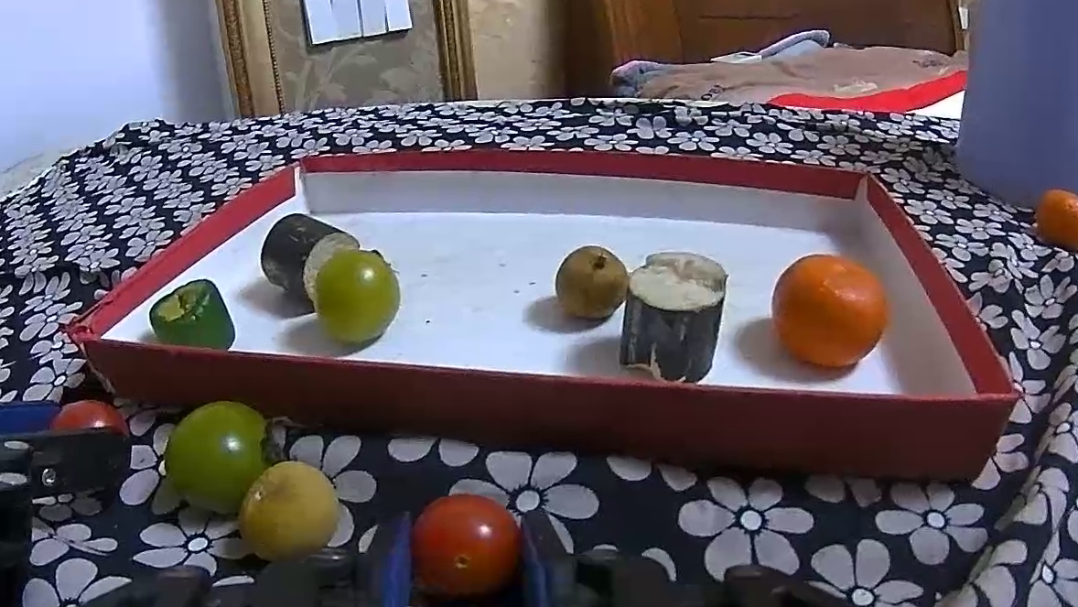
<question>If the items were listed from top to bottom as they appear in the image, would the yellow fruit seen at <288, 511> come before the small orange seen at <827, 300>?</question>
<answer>no</answer>
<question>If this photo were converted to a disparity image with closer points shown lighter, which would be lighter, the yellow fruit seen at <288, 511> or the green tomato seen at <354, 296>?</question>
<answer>the yellow fruit</answer>
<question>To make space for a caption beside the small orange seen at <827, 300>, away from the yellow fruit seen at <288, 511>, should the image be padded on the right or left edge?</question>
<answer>right</answer>
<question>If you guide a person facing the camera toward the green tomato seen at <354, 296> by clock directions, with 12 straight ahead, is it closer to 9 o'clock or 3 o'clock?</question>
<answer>3 o'clock</answer>
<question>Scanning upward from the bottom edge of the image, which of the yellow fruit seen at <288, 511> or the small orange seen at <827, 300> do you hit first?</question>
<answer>the yellow fruit</answer>
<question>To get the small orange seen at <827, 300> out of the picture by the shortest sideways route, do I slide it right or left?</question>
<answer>right</answer>
